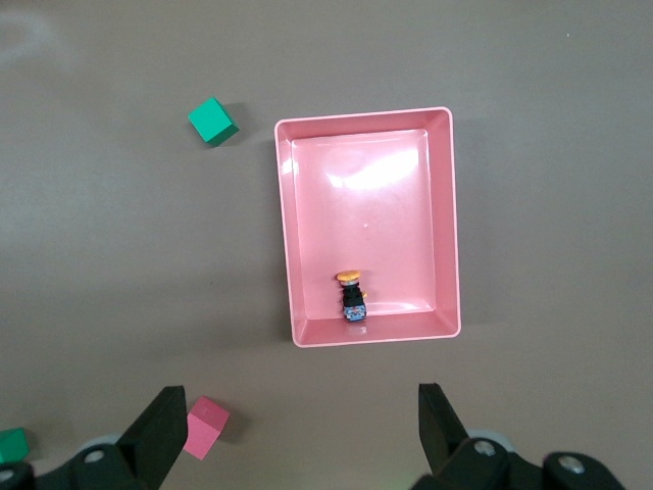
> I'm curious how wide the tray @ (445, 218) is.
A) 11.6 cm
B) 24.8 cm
B)
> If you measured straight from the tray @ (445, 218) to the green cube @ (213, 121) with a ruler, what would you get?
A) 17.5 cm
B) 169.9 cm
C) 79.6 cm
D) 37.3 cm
D)
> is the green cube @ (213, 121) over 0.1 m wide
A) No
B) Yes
A)
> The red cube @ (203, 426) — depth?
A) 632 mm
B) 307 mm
A)
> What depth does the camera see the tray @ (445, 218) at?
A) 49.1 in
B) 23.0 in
B)
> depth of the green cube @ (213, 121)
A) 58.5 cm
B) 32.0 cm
A)
